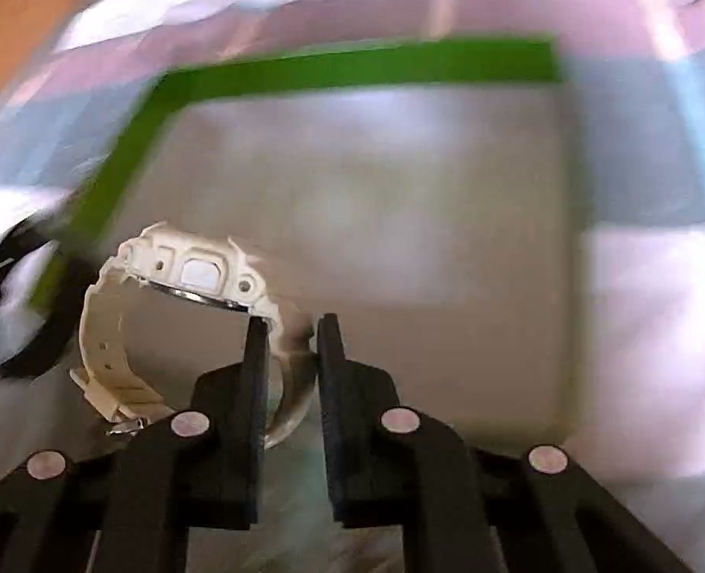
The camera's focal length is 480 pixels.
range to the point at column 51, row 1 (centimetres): 58.6
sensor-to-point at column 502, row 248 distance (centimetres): 25.0
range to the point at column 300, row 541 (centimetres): 20.2
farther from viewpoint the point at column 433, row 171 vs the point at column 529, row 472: point at column 433, row 171
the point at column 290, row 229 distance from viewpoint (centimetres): 29.3
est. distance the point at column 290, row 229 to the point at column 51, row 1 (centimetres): 70.1
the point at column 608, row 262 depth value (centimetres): 22.9
